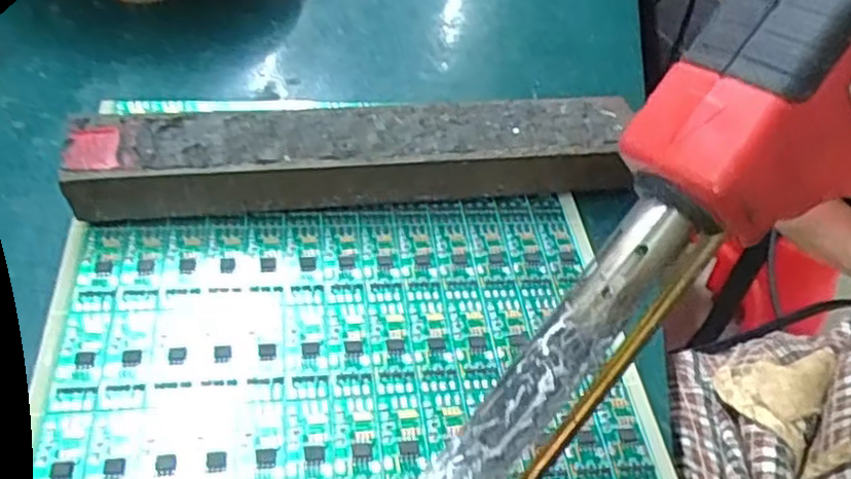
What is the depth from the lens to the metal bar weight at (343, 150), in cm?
25.8
